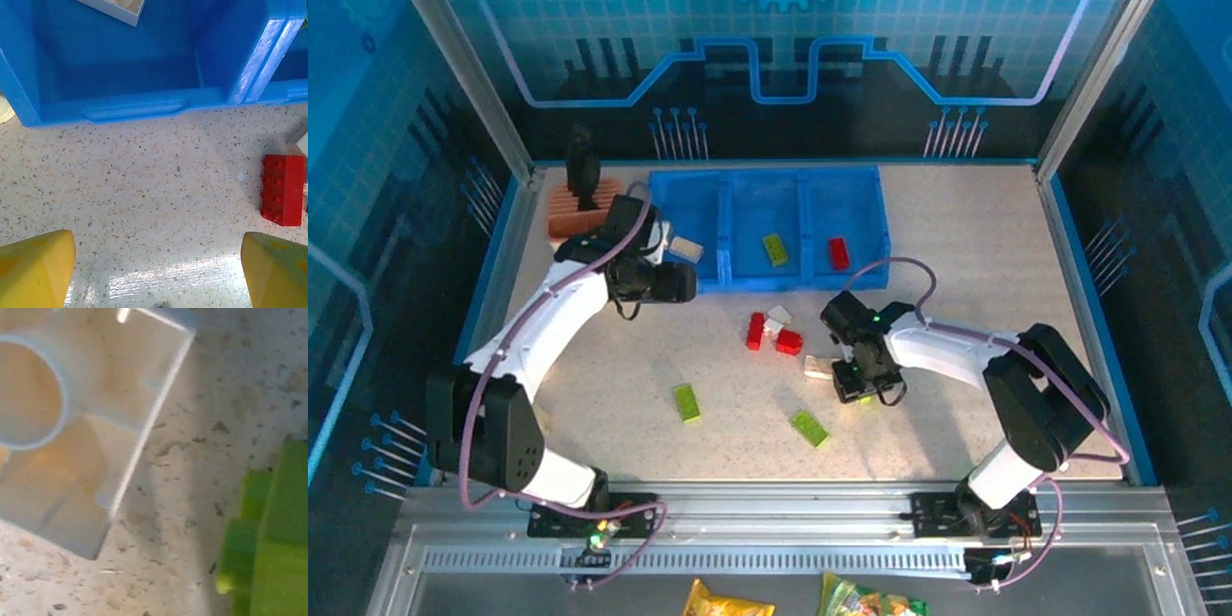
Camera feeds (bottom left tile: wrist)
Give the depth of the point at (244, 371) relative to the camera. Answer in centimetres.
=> 7.9 cm.
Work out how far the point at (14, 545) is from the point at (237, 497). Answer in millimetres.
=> 41 mm.
